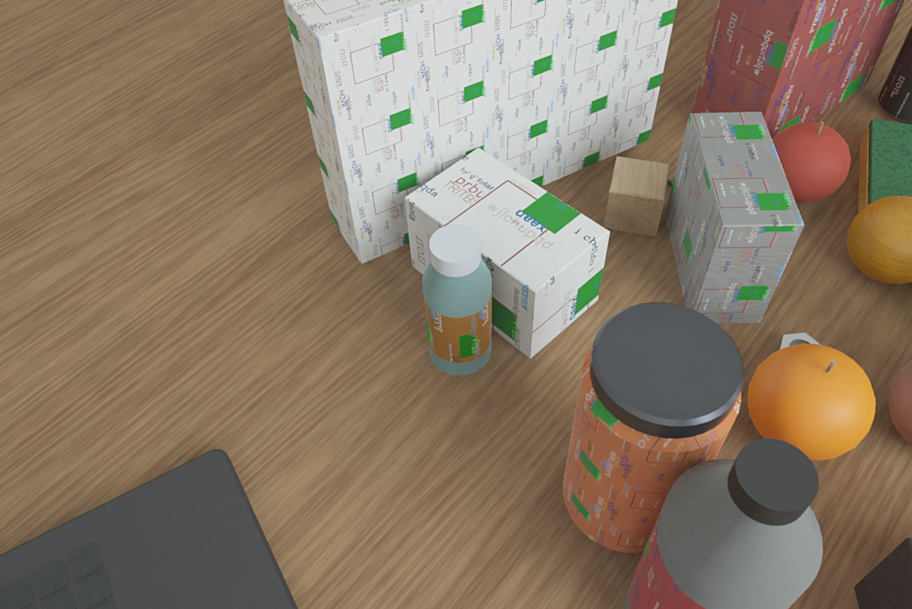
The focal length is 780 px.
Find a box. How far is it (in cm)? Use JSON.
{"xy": [517, 245], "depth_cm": 49.9}
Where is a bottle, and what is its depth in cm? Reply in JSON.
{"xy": [457, 301], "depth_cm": 46.5}
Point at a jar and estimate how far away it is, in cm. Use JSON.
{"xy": [647, 417], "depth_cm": 33.6}
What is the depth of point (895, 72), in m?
0.653
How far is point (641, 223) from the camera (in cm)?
59.0
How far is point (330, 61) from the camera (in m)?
0.453
